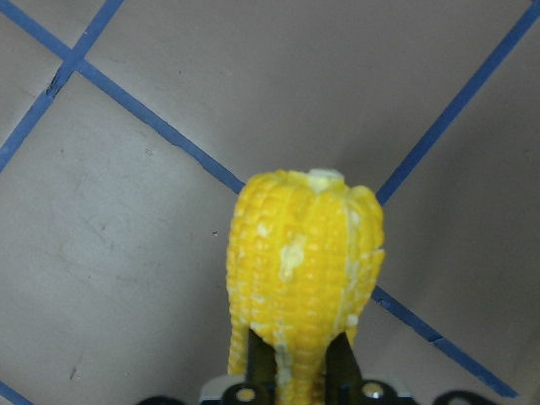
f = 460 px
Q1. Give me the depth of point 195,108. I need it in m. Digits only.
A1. 0.326

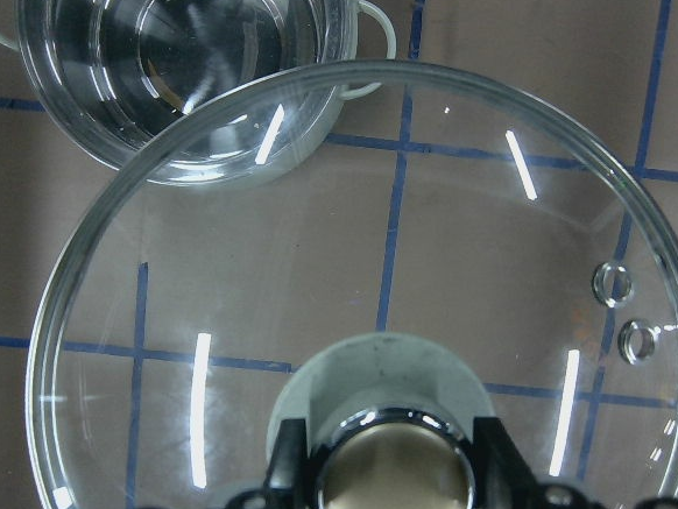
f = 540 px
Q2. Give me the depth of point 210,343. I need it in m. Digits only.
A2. 0.512

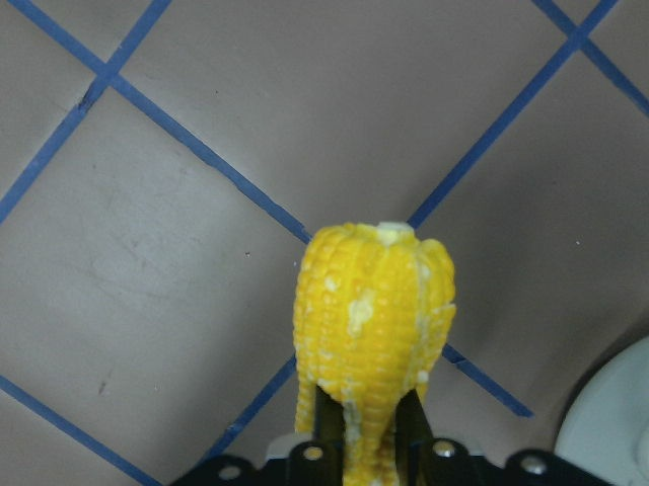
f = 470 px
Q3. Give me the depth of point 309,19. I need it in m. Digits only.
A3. 0.326

